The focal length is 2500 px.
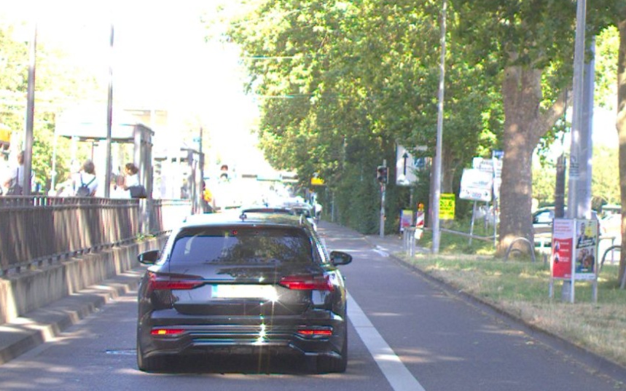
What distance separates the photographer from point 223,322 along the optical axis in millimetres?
20876

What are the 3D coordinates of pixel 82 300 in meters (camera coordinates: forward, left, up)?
(33.01, 3.05, -1.38)

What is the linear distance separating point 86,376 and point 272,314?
164 cm

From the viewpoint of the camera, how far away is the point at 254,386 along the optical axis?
66.4 feet

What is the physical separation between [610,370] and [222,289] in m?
4.20

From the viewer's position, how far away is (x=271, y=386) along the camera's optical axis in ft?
66.2

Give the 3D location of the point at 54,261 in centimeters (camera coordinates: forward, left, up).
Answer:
(3235, 336, -85)

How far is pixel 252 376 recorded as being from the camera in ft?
69.0

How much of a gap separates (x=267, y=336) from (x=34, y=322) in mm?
6549

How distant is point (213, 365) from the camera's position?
893 inches

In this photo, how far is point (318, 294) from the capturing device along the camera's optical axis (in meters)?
20.9

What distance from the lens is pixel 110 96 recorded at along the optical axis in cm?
5490

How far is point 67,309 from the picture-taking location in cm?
3041

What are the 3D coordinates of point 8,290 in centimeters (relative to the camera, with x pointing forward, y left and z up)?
(2624, 320, -100)

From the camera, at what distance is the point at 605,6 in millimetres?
47771
